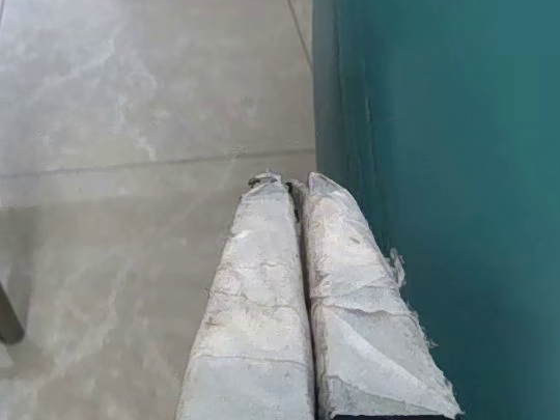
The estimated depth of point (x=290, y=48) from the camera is 1.36 m.
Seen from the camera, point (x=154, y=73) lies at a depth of 1.27 m.
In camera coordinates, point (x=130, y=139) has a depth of 1.14 m.
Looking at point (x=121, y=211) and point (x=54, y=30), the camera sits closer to point (x=121, y=211).
